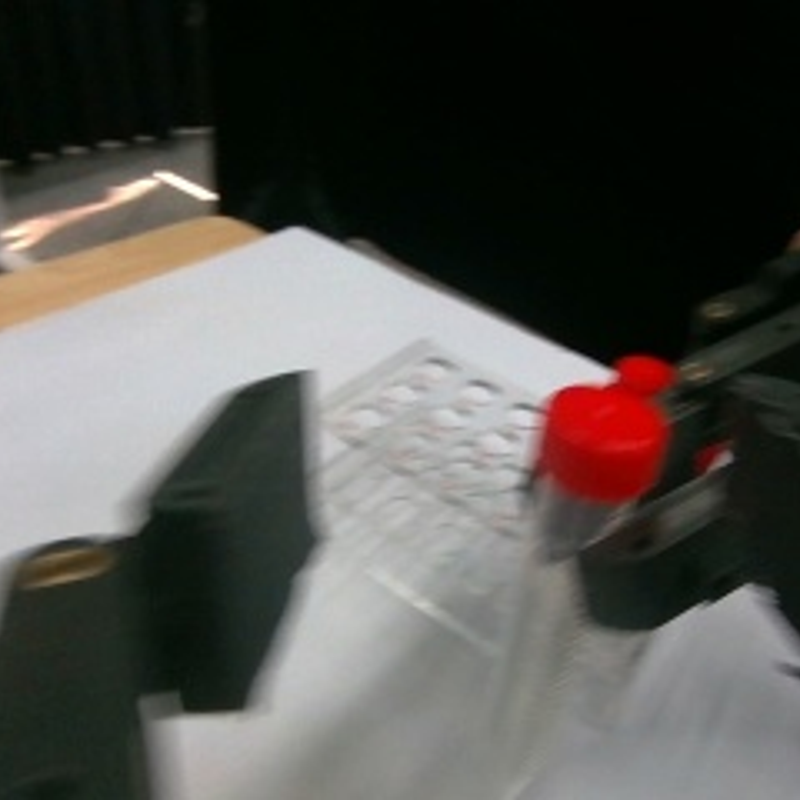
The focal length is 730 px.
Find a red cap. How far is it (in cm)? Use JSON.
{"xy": [608, 428], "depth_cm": 13.0}
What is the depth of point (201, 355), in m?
0.434
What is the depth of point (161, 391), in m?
0.401
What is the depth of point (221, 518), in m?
0.072
